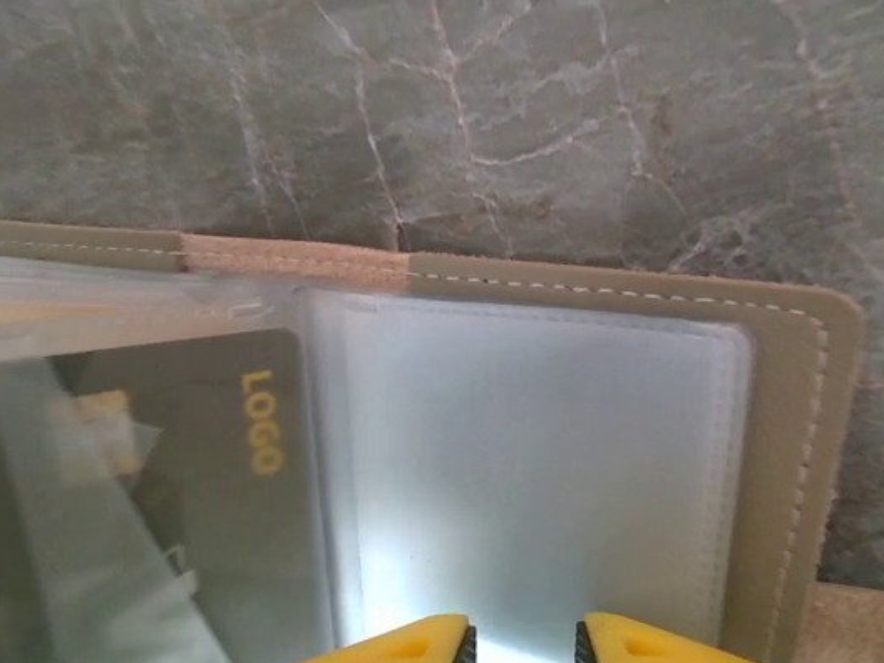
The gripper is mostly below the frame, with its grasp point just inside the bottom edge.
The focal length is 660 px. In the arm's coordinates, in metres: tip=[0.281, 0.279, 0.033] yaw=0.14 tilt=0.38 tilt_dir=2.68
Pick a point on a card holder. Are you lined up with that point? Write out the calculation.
Card holder: at (799, 421)
Going straight down, the gripper lands at: (543, 611)
Offset right in the picture ~ 0.033 m
Offset up in the picture ~ 0.034 m
Picture right, in the arm's axes = (cos(yaw), sin(yaw)) = (cos(0.14), sin(0.14)) = (0.990, 0.140)
Picture up, in the arm's axes = (-sin(yaw), cos(yaw)) = (-0.140, 0.990)
Move = offset right * picture right + offset up * picture up = 0.033 * (0.990, 0.140) + 0.034 * (-0.140, 0.990) = (0.028, 0.038) m
New position = tip + move = (0.281, 0.279) + (0.028, 0.038) = (0.309, 0.317) m
Length of the move = sqrt(0.028**2 + 0.038**2) = 0.047 m
Lined up (within 0.02 m)? 0.047 >= 0.02, so no
